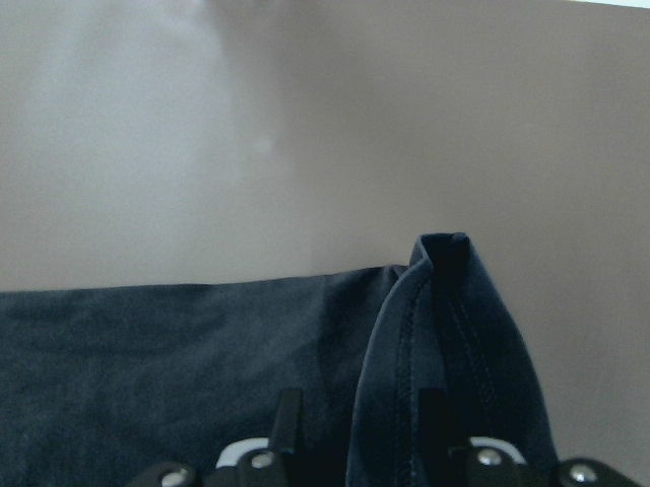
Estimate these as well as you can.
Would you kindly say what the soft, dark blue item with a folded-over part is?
It is a piece of fabric, possibly a garment.
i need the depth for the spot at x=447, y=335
Approximately 190 mm.
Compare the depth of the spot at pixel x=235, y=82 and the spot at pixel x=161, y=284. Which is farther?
The spot at pixel x=235, y=82.
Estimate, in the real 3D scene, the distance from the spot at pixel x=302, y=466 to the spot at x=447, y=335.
Approximately 94 mm.
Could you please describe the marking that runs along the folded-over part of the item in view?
A line of stitching runs along it.
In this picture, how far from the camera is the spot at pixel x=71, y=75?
Approximately 279 mm.
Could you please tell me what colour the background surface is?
Pale beige-grey
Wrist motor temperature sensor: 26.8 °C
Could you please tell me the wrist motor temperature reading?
The wrist motor temperature reads 26.8 °C.
